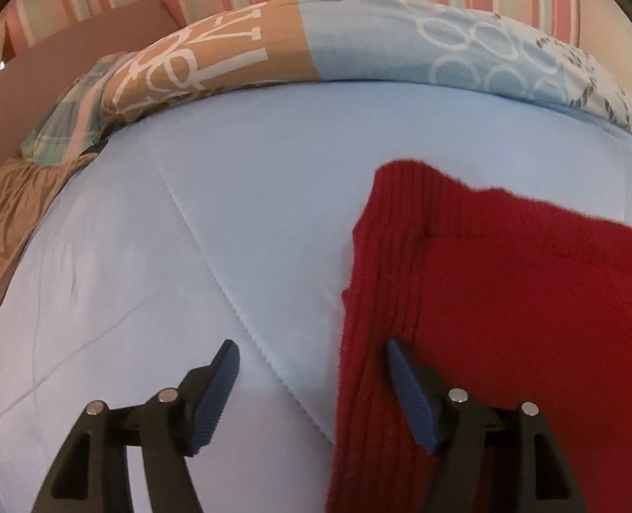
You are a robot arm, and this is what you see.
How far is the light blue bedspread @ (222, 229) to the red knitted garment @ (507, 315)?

20.9 centimetres

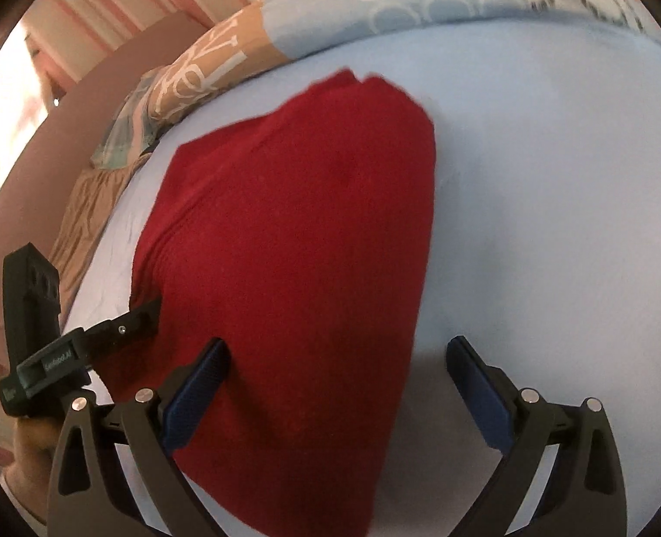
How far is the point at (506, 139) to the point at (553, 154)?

3.6 centimetres

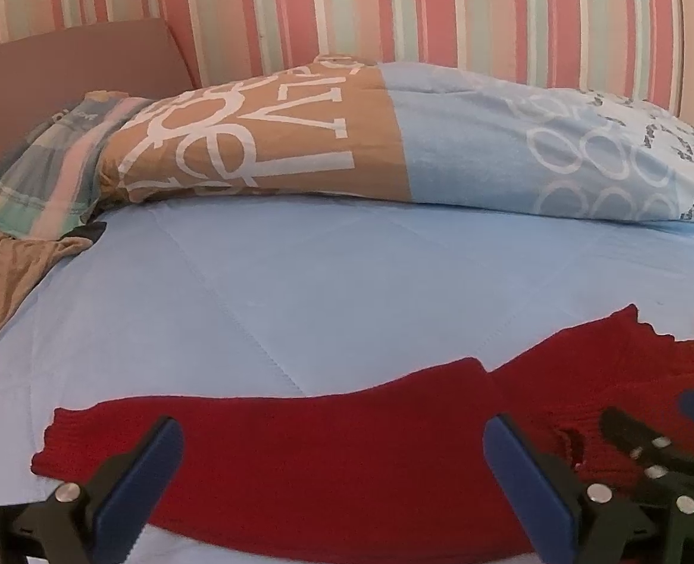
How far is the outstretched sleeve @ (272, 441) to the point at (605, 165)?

58.3 centimetres

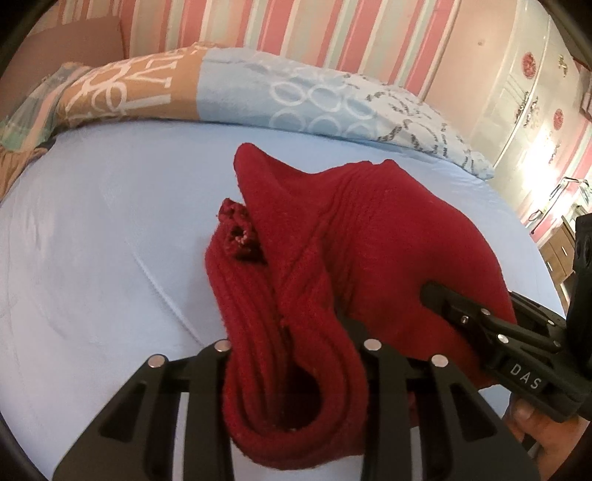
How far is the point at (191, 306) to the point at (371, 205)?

19.9 centimetres

